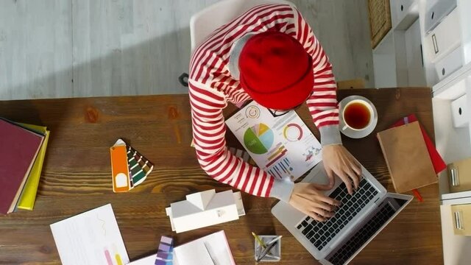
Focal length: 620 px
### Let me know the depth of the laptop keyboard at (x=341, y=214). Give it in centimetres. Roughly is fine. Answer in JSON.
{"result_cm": 198}

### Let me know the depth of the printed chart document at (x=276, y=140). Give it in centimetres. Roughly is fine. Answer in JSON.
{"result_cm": 203}

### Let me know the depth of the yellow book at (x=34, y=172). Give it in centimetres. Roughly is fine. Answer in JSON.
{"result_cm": 200}

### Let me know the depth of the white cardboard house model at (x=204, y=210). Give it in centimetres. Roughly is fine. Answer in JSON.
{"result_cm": 196}

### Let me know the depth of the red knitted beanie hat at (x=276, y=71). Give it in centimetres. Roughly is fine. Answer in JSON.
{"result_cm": 158}

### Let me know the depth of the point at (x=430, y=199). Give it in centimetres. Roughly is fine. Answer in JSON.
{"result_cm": 199}

